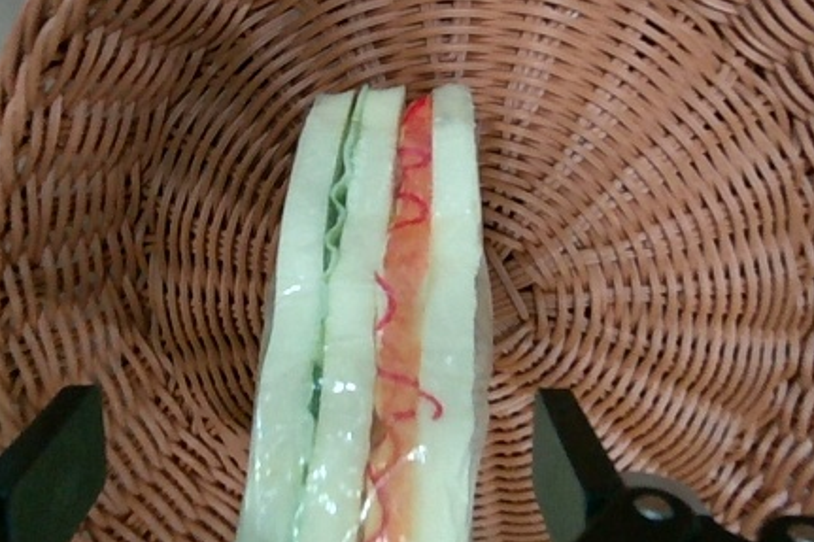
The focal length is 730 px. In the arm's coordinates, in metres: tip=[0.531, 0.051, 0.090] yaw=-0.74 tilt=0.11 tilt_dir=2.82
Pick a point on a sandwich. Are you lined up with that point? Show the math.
Sandwich: at (376, 363)
Where the gripper would land: (324, 399)
Error right in the picture: about 0.012 m
Error up in the picture: about 0.007 m
Picture right, in the arm's axes = (cos(yaw), sin(yaw)) = (cos(-0.74), sin(-0.74)) = (0.738, -0.674)
Picture up, in the arm's axes = (-sin(yaw), cos(yaw)) = (0.674, 0.738)
Move = error right * picture right + error up * picture up = 0.012 * (0.738, -0.674) + 0.007 * (0.674, 0.738) = (0.014, -0.003) m
Goal = tip + move = (0.531, 0.051) + (0.014, -0.003) = (0.545, 0.048) m
Distance to move = sqrt(0.014^2 + (-0.003)^2) = 0.014 m
Lined up (within 0.02 m)? 0.014 < 0.02, so yes
